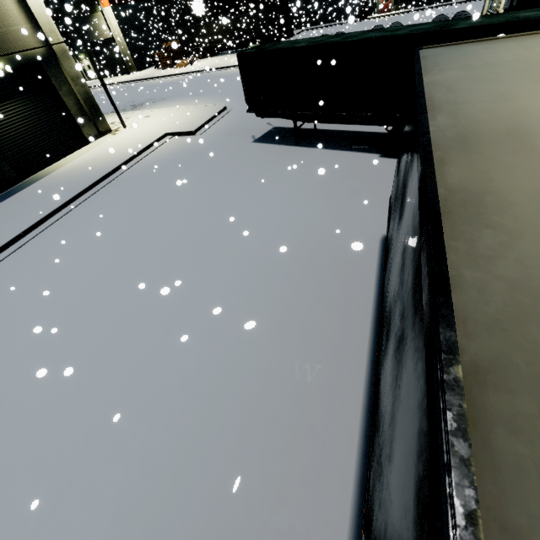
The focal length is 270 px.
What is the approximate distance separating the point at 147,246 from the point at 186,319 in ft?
12.1

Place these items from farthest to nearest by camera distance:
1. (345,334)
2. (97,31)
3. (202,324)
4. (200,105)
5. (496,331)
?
1. (97,31)
2. (200,105)
3. (202,324)
4. (345,334)
5. (496,331)

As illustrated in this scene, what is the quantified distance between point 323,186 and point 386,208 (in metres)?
2.50

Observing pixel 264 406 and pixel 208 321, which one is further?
pixel 208 321

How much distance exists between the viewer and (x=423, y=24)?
8.87 metres

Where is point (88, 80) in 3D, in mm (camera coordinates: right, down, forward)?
(-30726, -32009, 45625)

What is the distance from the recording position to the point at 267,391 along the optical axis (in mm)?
4969

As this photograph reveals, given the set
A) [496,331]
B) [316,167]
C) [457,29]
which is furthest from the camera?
[316,167]

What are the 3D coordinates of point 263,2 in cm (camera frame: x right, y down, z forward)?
(-94, -3956, 4000)

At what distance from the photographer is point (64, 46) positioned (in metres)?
15.6

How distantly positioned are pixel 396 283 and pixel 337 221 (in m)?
5.66

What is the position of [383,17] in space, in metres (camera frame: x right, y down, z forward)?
(17.92, -39.89, 42.62)

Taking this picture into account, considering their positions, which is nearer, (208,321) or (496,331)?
(496,331)

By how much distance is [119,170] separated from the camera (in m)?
14.0

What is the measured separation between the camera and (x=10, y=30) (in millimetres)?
13539

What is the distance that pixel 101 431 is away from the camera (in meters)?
4.95

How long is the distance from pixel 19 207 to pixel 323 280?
1405 centimetres

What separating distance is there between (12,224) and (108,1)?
44.0 meters

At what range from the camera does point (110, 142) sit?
56.3 feet

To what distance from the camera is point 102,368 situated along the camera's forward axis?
5879 mm

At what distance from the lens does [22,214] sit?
1158 centimetres

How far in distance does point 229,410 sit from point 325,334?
91.8 inches

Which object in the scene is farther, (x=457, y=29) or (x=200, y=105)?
(x=200, y=105)
